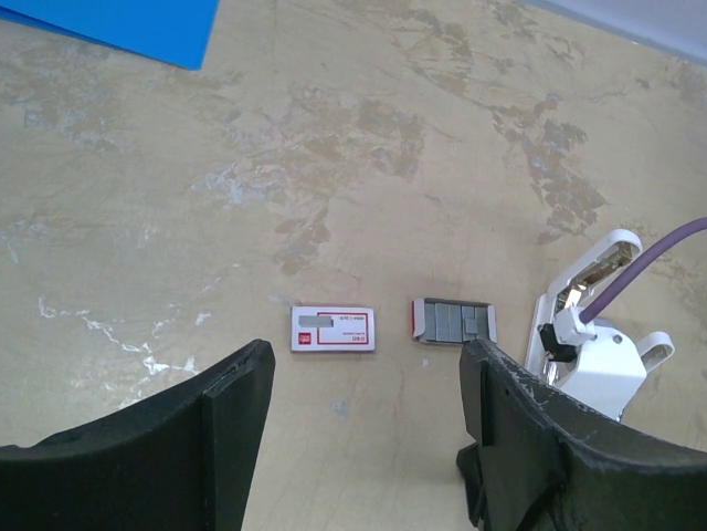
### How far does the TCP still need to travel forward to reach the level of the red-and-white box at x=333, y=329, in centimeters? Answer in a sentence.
The red-and-white box at x=333, y=329 lies ahead of the gripper tips, along the gripper axis, by 14.7 cm.

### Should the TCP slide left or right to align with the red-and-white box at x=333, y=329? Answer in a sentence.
The side of the gripper that the red-and-white box at x=333, y=329 is on is the left.

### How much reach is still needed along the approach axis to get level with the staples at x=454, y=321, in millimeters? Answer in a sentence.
Along the tool axis, the staples at x=454, y=321 sits beyond the tool tip by 178 mm.

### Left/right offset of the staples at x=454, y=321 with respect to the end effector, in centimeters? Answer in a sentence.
Lining my fingers up with the staples at x=454, y=321 takes a sideways move of 5.9 cm right.

